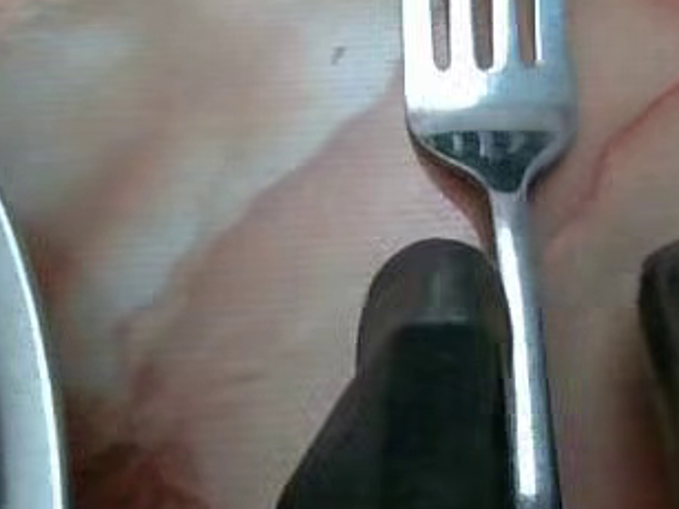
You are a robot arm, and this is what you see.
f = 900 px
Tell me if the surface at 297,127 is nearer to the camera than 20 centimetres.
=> Yes
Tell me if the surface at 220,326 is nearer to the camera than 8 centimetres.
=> No
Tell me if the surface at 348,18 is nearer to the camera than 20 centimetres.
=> Yes
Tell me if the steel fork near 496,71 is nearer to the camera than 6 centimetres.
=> No
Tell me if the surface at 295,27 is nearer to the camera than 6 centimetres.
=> No
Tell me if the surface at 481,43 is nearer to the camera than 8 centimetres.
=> No
